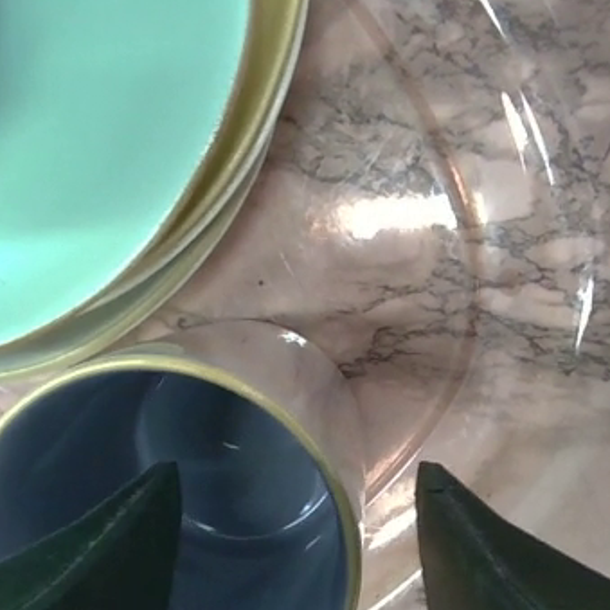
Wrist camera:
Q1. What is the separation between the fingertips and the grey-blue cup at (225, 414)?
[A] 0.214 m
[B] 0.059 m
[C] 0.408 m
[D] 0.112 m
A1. D

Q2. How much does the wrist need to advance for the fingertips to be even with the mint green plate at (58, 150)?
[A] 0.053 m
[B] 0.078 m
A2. B

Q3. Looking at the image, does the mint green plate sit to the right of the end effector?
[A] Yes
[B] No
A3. B

